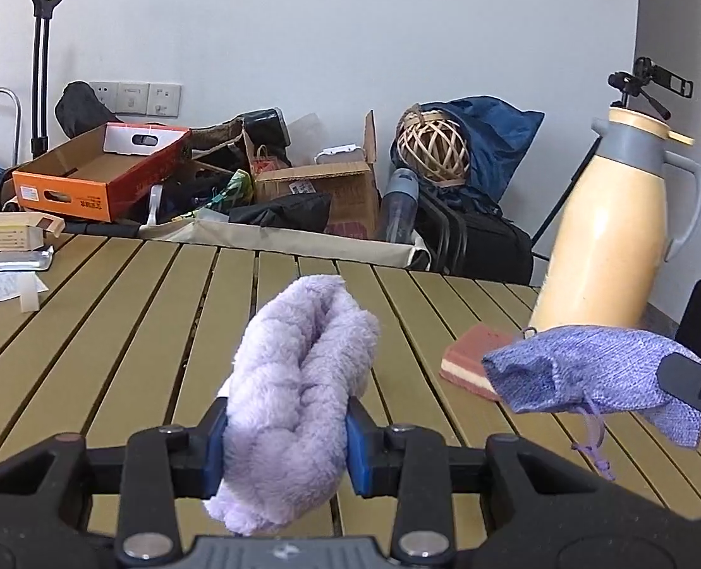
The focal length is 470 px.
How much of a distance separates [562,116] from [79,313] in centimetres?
141.9

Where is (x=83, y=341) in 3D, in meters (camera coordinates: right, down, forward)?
(-0.259, 0.056, 0.406)

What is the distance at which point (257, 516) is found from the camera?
0.12 meters

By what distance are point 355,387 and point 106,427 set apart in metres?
0.25

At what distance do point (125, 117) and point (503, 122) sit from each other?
1000mm

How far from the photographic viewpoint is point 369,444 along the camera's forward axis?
10.3 cm

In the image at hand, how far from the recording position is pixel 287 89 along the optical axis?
117.2 cm

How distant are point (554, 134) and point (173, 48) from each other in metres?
1.14

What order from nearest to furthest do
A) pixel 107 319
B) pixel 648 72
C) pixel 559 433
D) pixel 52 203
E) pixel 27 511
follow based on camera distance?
pixel 27 511 → pixel 559 433 → pixel 107 319 → pixel 52 203 → pixel 648 72

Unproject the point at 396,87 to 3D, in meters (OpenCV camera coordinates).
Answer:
(0.137, -0.537, 1.213)

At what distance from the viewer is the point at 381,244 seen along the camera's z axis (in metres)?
0.81

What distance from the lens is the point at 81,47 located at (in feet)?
3.31

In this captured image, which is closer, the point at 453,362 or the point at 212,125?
the point at 453,362

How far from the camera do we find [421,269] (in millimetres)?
827

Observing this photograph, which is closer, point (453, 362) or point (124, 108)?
point (453, 362)

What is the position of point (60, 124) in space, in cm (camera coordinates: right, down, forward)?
(-74.6, -43.0, 102.0)

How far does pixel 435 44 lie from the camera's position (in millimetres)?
1183

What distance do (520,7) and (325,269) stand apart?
1088 mm

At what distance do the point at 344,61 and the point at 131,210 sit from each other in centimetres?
71.9

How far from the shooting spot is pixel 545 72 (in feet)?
4.13

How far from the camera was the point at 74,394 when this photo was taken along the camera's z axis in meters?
0.33

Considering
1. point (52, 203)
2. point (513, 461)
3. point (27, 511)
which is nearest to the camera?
point (27, 511)
